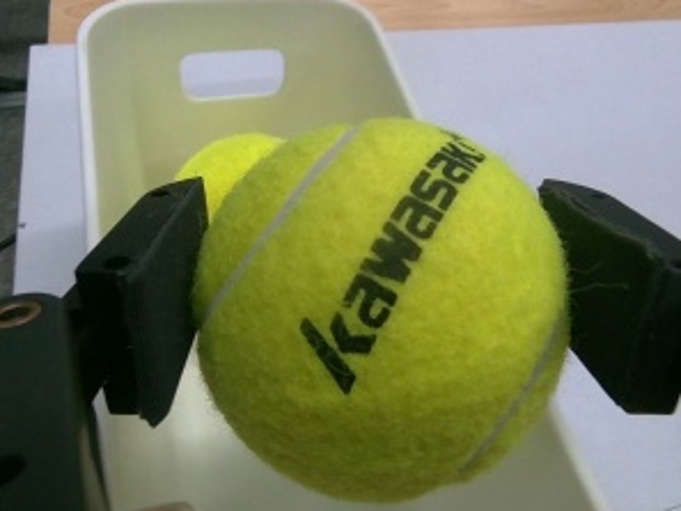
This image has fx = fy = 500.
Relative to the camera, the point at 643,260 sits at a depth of three inches.
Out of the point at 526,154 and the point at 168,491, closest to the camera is the point at 168,491.
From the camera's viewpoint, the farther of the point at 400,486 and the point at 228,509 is the point at 228,509.
